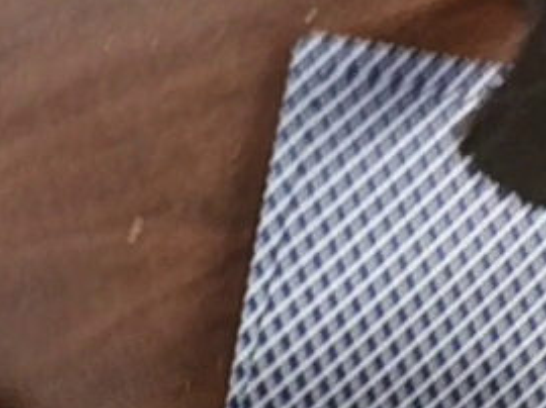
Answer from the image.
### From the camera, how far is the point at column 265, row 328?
0.122 meters.

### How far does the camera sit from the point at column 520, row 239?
0.118 meters.

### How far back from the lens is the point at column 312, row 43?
0.128 meters.

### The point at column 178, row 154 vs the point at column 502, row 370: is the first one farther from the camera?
Yes.

